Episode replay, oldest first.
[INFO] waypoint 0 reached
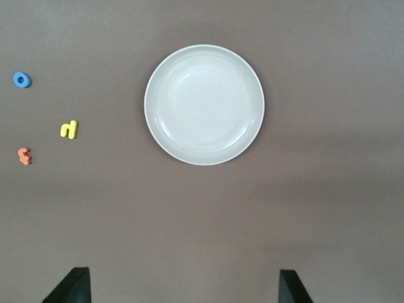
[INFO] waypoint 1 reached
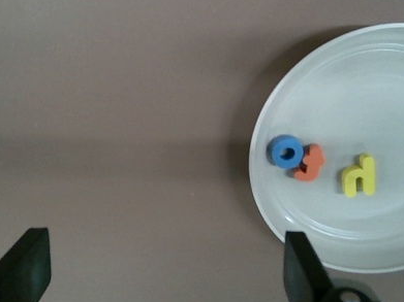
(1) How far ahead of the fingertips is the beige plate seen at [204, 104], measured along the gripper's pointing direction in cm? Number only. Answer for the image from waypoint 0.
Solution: 39.9
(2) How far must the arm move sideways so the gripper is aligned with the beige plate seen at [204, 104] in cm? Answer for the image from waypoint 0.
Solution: right: 0.7
